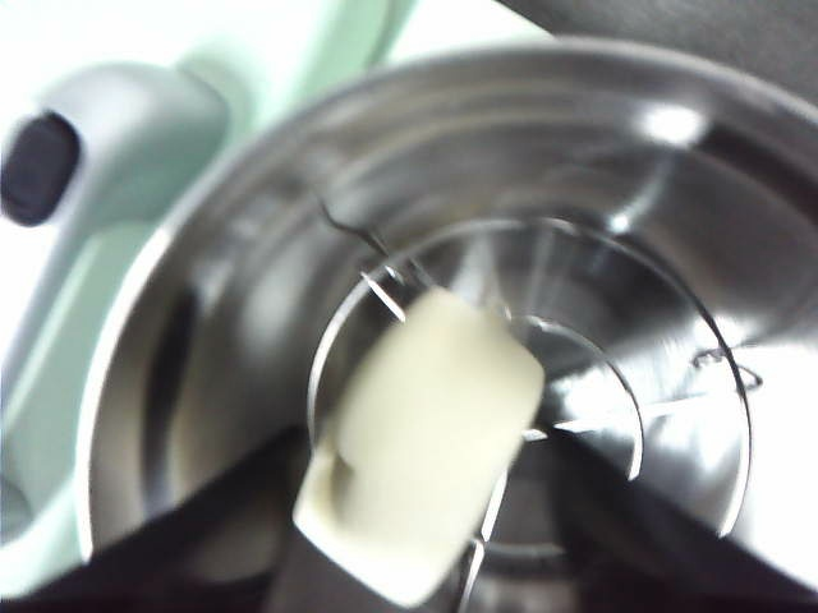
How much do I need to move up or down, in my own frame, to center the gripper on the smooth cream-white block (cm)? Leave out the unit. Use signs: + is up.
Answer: +1.1
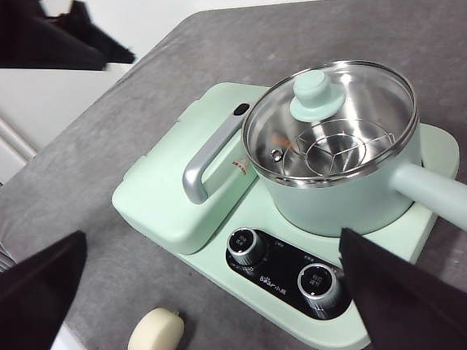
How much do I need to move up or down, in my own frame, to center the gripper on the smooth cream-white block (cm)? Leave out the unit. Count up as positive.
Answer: -23.8
